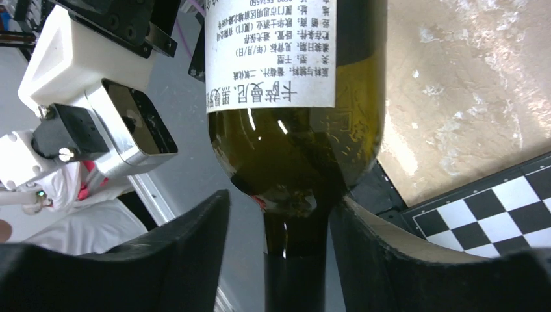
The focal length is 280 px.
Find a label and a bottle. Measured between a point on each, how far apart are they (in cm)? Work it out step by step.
Label: at (270, 37), depth ≈ 8.5 cm
Bottle: at (297, 149), depth ≈ 9.2 cm
Offset across the image ≈ 3.5 cm
Depth offset = 9.2 - 8.5 = 0.7 cm
Distance = sqrt(offset across the image^2 + depth offset^2) = sqrt(3.5^2 + 0.7^2) = 3.6 cm
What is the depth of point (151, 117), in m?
0.148
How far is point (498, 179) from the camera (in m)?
0.351
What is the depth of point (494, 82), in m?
0.339
